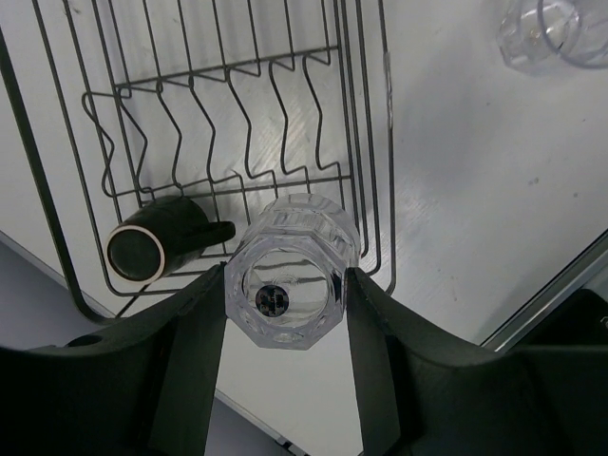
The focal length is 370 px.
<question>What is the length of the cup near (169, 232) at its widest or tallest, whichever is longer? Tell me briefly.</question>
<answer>Roughly 0.095m at its longest.</answer>
